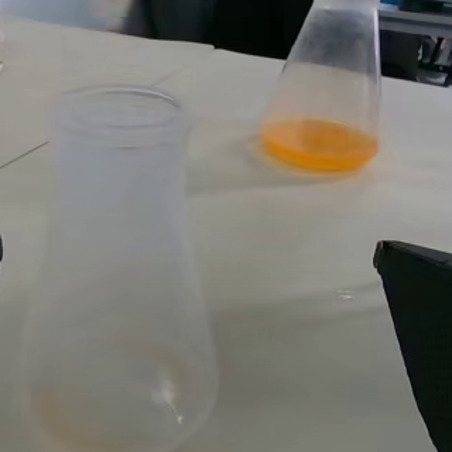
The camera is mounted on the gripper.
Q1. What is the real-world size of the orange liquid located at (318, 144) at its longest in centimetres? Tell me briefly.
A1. About 9.0 centimeters, I think.

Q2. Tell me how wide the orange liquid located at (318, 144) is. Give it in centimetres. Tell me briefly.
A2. 4.3 centimeters wide.

